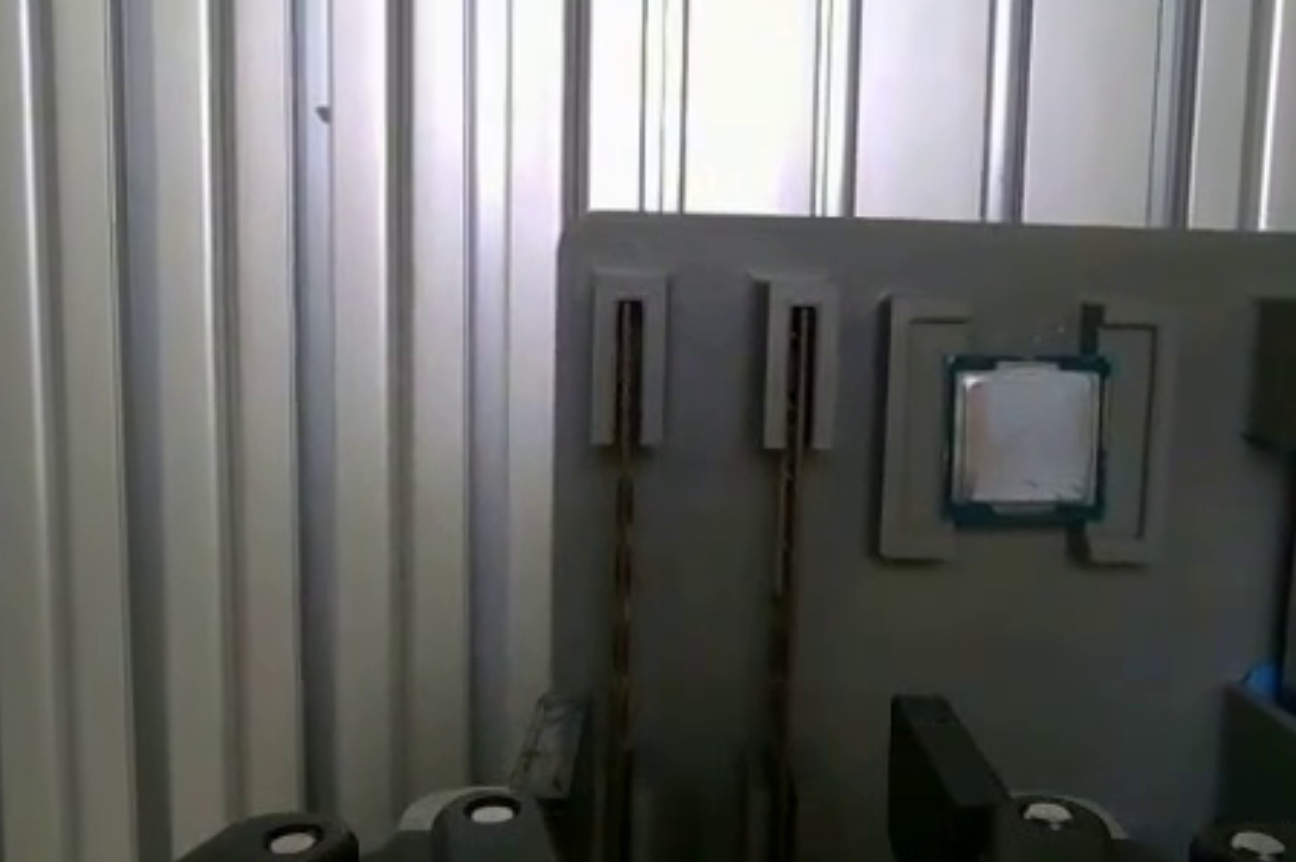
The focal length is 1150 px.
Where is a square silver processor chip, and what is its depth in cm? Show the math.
Position in the image: (1028, 415)
Edge pixels: (951, 433), (1099, 437)
Span in the image = √((1099 − 951)² + (437 − 433)²) = 148 px
Actual span ≈ 3.3 cm
Depth = focal length × actual span / span in the image = 1150 × 3.3 / 148 = 25.6 cm
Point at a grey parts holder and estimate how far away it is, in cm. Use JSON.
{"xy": [1086, 649], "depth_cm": 26.6}
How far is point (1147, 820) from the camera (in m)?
0.272
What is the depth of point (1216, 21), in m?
0.258
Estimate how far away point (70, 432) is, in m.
0.263
